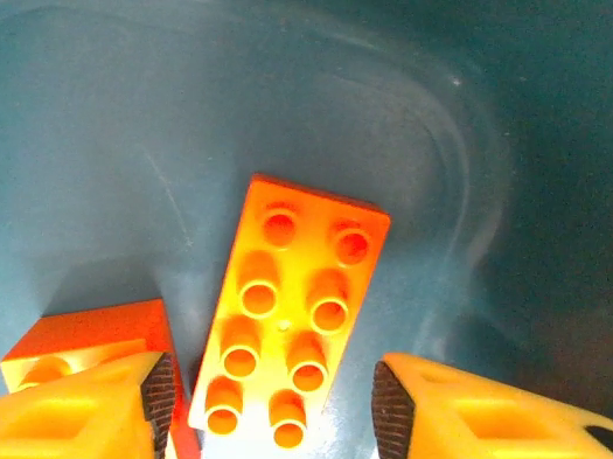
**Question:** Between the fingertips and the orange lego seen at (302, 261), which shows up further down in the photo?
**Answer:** the fingertips

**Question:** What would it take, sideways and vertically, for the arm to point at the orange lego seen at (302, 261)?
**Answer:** right by 0.6cm; up by 1.6cm

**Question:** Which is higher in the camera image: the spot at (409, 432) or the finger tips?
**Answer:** the finger tips

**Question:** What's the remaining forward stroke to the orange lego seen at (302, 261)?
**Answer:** 1.8cm

